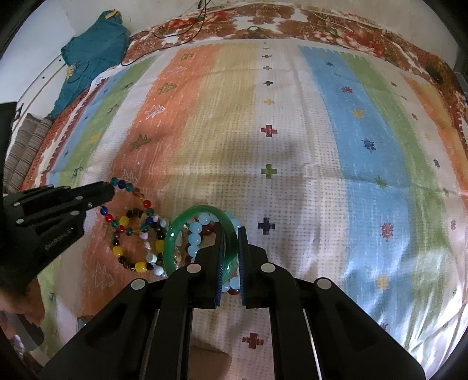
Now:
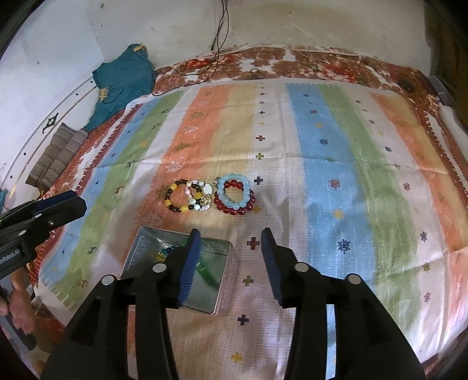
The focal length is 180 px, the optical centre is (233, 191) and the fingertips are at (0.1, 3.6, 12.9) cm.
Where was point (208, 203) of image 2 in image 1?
[176, 264]
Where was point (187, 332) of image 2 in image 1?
out of view
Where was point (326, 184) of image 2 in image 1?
[376, 233]
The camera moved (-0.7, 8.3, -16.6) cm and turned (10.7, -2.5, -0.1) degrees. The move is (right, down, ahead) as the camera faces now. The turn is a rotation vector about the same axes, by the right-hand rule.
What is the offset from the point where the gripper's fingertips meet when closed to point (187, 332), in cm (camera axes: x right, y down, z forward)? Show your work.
In image 1: out of view, so can't triangulate
Depth ≈ 18.9 cm
Right of the camera ≈ -6.6 cm
Down from the camera ≈ 19.8 cm
From the fingertips = (right, down, depth) − fingertips = (-6.6, 19.8, 18.9) − (0.1, 3.6, 12.9) = (-6.7, 16.2, 6.0) cm
Would closing now pinch that exact spot? no
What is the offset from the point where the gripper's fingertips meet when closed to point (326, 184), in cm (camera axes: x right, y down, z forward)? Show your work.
In image 1: (376, 233)
Lens distortion: too large to triangulate
Depth ≈ 29.3 cm
Right of the camera ≈ 16.6 cm
Down from the camera ≈ -1.2 cm
From the fingertips = (right, down, depth) − fingertips = (16.6, -1.2, 29.3) − (0.1, 3.6, 12.9) = (16.5, -4.8, 16.4) cm
Would closing now pinch that exact spot? no
